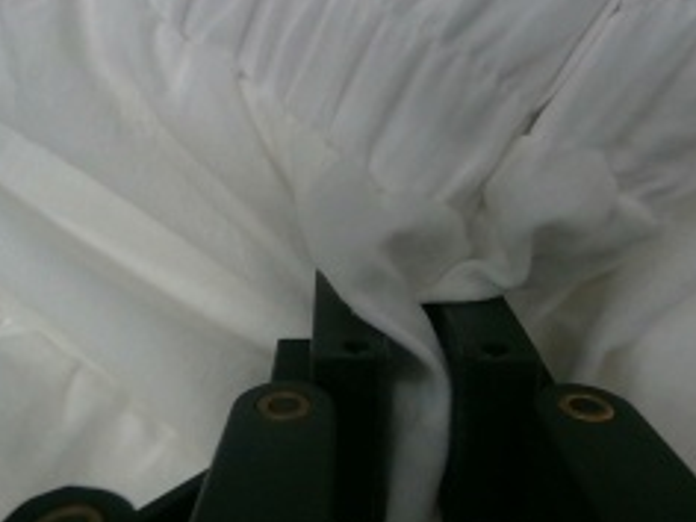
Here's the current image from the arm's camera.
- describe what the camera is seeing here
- A black gripper at the bottom of the view has a fold of white, gathered fabric between its jaws, with more of the wrinkled fabric filling the background.
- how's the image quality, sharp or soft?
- Soft and a bit blurry, with dim lighting.
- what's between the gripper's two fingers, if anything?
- A fold of white fabric is between the two fingers.
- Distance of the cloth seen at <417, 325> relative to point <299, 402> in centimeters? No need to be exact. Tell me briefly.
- 2 centimeters
